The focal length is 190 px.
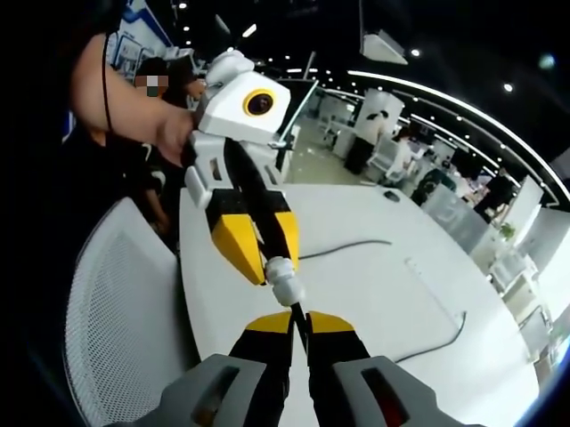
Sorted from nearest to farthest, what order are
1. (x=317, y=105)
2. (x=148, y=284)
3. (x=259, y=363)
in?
(x=259, y=363) → (x=148, y=284) → (x=317, y=105)

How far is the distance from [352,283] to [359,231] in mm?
217

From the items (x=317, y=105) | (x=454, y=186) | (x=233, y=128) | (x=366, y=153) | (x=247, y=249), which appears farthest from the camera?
(x=317, y=105)

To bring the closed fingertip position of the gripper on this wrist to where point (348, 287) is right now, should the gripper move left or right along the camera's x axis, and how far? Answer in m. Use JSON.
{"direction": "right", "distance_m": 0.115}

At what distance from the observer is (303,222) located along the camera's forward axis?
1.711ft

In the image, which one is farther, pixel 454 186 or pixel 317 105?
pixel 317 105

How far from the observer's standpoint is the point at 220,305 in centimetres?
27.6

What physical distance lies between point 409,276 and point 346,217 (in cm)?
28.1

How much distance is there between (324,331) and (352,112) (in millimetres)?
5663

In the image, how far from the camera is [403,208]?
2.791 ft

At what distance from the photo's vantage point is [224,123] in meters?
0.132

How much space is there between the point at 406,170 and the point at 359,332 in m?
3.202

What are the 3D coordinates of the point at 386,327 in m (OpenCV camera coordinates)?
(0.191, 0.221, 0.312)

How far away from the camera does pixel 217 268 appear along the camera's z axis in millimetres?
334

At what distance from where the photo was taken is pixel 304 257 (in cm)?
42.1

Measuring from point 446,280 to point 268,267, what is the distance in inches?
27.17

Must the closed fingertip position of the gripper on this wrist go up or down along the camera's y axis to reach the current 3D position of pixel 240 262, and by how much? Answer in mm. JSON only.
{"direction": "up", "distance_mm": 35}

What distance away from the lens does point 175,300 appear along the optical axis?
0.260 metres

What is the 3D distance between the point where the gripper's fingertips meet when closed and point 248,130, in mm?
150

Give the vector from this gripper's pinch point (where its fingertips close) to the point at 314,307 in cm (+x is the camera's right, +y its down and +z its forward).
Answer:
(3.5, 9.9, 19.8)

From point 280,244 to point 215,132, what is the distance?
0.107 m

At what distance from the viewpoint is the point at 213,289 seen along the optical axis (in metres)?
0.296

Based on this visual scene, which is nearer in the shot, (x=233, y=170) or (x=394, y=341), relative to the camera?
(x=233, y=170)

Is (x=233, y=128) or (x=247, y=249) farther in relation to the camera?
(x=233, y=128)

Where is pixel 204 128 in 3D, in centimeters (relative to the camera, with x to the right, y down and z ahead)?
(-7.3, -7.6, 12.9)

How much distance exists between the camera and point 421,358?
0.819 feet

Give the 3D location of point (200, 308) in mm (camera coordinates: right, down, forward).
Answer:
(-153, 144, 260)
